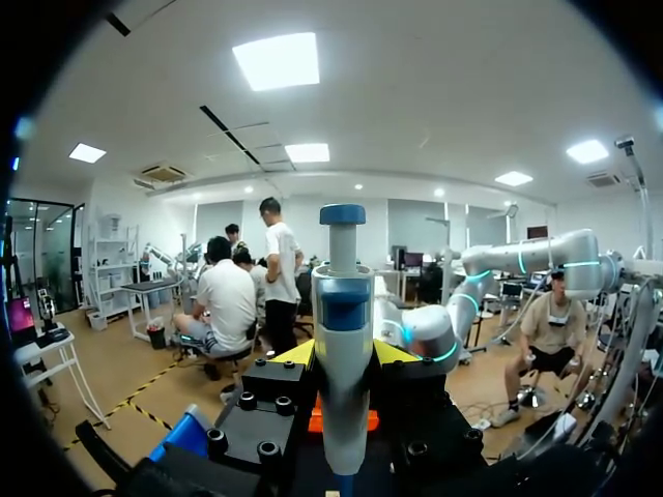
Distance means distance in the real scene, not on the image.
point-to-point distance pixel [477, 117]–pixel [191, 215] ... 693 centimeters.
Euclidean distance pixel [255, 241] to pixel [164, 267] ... 253 centimeters.
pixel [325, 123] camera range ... 214 centimeters.
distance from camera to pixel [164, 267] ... 312 centimeters.
